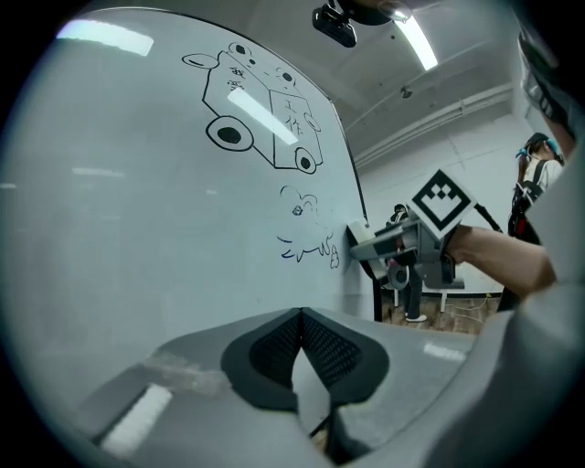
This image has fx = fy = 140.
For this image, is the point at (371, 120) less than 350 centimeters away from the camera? yes
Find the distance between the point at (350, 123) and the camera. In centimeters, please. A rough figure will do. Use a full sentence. From where the picture was taken, the point at (350, 123) is about 197 centimeters away.
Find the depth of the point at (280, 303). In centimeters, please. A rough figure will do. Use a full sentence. Relative to the camera, the point at (280, 303) sits at a depth of 13 centimeters.
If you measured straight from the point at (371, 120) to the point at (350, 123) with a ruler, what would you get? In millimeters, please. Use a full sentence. The direct distance between the point at (371, 120) and the point at (350, 123) works out to 379 millimeters.
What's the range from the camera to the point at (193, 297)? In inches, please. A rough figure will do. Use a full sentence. The range from the camera to the point at (193, 297) is 3 inches.
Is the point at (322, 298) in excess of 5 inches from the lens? yes
